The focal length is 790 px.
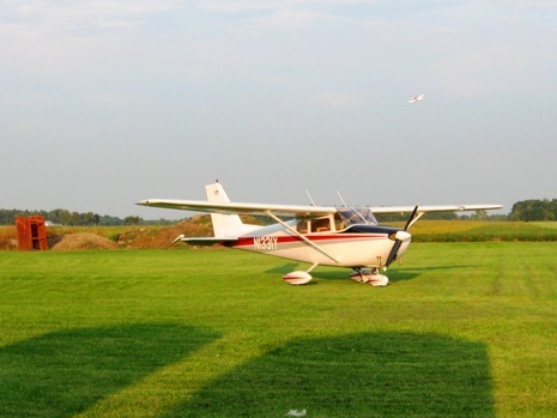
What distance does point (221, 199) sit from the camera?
21112 millimetres

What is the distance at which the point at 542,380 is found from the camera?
772 cm

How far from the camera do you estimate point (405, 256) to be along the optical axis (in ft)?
99.6

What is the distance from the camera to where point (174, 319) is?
1254 centimetres

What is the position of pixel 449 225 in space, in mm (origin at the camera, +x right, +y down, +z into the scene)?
(13818, 1362, 63337)

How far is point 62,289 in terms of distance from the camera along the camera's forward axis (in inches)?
722

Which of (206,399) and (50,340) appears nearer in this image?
(206,399)

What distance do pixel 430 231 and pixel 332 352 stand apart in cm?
4575

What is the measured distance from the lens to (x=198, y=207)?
17500 mm

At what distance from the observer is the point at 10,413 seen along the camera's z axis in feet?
21.4

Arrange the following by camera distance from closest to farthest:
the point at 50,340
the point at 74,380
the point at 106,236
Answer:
1. the point at 74,380
2. the point at 50,340
3. the point at 106,236

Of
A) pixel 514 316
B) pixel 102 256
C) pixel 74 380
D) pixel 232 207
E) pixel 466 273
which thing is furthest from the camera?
pixel 102 256

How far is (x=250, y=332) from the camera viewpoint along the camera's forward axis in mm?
10972

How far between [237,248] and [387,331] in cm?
1065

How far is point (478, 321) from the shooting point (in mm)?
11924

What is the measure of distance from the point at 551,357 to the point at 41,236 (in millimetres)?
40493

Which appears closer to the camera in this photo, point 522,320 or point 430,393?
point 430,393

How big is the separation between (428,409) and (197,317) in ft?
21.9

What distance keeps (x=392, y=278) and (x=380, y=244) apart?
285 centimetres

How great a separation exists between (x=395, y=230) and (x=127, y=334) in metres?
8.09

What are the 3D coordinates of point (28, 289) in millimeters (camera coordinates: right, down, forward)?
(-5753, 1855, 18409)

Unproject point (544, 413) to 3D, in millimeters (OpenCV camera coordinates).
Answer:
(2185, 1683, 6374)

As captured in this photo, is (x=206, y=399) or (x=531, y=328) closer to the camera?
(x=206, y=399)
